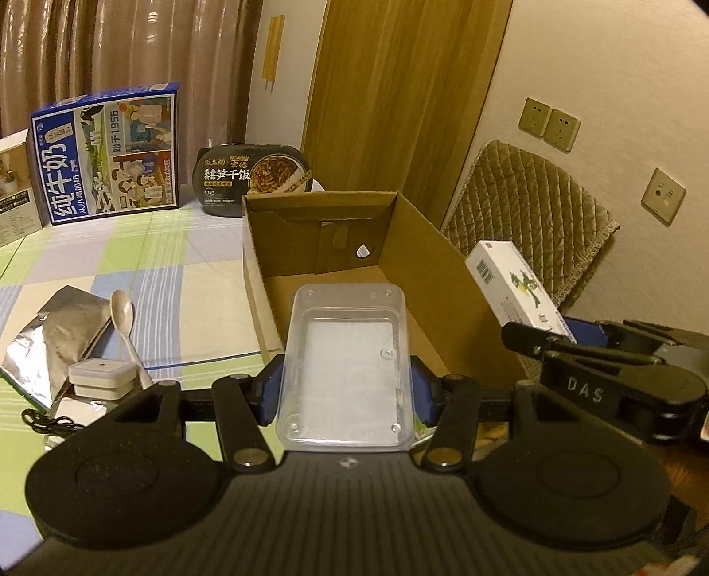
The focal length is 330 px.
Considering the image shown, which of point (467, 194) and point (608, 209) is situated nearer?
point (608, 209)

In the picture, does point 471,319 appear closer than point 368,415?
No

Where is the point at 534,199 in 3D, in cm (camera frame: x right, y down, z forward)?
(42.9, -19.1, 66.1)

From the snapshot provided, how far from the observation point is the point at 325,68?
582 mm

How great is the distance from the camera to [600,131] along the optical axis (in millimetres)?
510

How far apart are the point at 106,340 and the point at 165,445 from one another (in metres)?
0.36

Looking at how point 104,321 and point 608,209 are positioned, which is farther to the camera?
point 608,209

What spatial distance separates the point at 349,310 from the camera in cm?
15.2

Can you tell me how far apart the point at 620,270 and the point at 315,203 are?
644mm

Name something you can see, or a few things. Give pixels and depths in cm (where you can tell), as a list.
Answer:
- foil pouch (53, 337)
- black meal bowl (252, 172): 53.0 cm
- open cardboard box (425, 274): 41.1 cm
- clear plastic container (346, 363)
- black cable (44, 423)
- ointment box (509, 279): 21.5 cm

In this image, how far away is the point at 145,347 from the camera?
32.5 centimetres

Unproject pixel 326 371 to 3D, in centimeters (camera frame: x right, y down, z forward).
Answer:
(-0.9, 3.6, 13.1)

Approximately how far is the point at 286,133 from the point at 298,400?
806 mm

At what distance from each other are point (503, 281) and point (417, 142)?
689mm

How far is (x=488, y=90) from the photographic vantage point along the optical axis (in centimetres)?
76.0

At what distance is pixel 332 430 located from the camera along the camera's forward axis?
4.52 inches

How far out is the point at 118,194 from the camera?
475 mm

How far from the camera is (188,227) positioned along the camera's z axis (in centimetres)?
51.2
